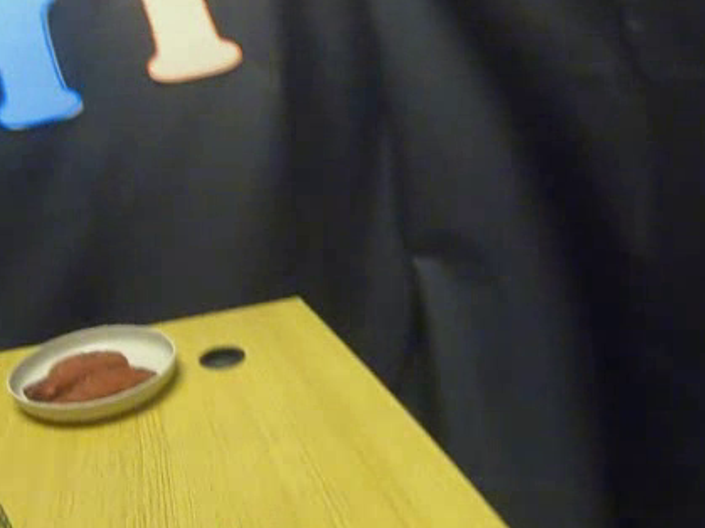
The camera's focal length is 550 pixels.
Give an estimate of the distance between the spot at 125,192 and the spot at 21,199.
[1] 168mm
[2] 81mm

[1] 168mm

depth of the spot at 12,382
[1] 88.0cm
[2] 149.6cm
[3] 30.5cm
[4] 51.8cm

[4] 51.8cm

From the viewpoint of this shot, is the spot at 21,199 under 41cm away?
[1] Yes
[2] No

[2] No

